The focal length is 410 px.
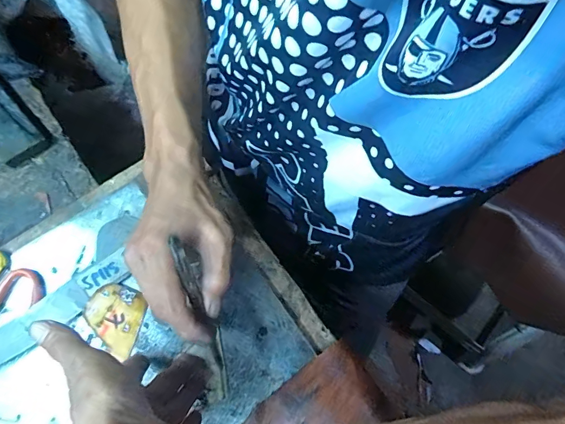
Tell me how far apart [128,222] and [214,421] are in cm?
20.4

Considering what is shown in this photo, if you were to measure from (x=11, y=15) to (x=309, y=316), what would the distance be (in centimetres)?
82.5

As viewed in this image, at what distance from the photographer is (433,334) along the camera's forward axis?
4.157 feet

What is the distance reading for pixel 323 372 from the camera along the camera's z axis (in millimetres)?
357

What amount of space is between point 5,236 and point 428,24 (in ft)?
1.52

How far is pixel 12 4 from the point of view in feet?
2.55

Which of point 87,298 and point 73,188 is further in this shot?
point 73,188

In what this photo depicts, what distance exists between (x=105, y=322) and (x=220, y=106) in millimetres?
233

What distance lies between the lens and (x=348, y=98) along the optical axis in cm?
23.2

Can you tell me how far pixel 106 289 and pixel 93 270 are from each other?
0.078ft

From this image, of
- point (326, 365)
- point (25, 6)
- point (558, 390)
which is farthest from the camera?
point (558, 390)

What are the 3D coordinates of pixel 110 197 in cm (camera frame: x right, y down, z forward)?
(-17.7, -1.5, 41.8)

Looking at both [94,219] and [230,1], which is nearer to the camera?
[230,1]

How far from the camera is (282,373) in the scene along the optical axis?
14.21 inches

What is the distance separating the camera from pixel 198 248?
305mm

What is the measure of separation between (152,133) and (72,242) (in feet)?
0.50

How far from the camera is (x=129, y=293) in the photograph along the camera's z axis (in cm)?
38.4

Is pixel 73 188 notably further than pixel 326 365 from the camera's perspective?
Yes

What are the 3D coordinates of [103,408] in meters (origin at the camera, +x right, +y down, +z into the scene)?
(-0.095, 0.104, 0.215)

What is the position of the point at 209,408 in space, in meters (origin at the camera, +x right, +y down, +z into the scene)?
(-0.063, 0.171, 0.353)

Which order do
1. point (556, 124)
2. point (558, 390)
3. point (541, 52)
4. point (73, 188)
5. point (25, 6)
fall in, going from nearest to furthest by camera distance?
1. point (541, 52)
2. point (556, 124)
3. point (73, 188)
4. point (25, 6)
5. point (558, 390)

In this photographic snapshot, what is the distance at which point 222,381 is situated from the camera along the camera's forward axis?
36.1cm

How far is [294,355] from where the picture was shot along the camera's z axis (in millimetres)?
365
